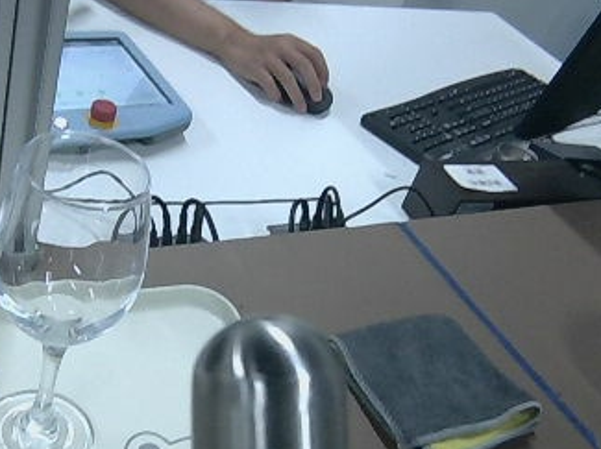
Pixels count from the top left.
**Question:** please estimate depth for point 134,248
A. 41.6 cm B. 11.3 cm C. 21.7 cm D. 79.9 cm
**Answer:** A.

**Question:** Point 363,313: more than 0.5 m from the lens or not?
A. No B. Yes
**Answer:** B.

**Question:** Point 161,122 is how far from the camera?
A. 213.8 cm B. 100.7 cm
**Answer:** B.

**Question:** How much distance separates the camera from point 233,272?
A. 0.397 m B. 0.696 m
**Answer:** B.

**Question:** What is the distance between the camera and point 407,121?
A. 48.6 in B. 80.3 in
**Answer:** A.

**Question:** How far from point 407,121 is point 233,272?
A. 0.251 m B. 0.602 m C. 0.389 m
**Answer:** B.

